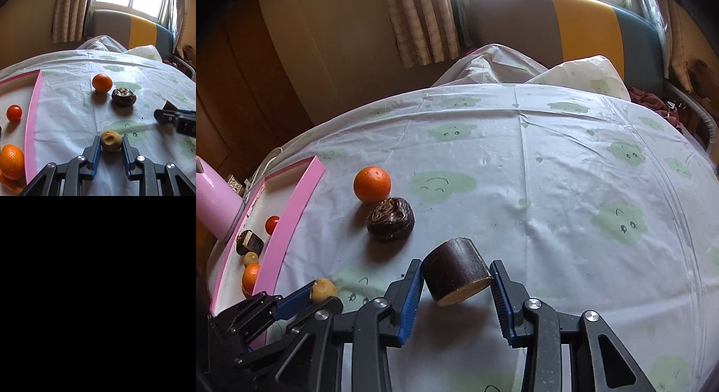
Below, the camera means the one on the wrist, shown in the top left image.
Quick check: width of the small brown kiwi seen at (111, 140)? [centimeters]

2.3 centimeters

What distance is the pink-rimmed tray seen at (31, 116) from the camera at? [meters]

0.105 meters

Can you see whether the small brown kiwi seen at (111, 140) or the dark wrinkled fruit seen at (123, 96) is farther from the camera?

the dark wrinkled fruit

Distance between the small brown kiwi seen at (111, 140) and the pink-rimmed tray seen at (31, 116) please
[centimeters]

11.1 centimeters

